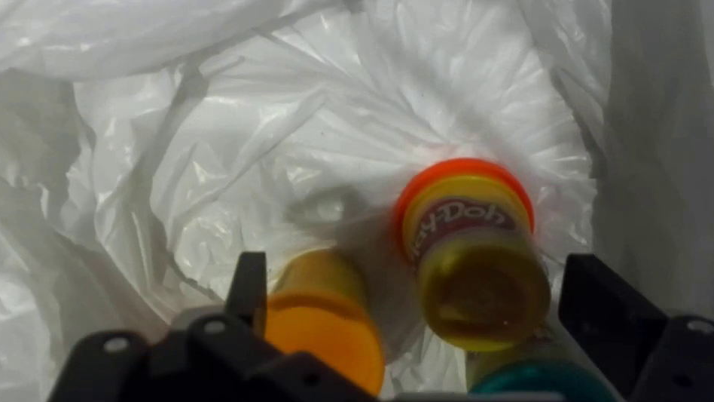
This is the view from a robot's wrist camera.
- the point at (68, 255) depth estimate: 8 inches.
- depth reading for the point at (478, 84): 8 inches.
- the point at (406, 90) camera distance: 8 inches.
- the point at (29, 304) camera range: 7 inches.
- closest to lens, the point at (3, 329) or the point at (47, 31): The point at (47, 31).
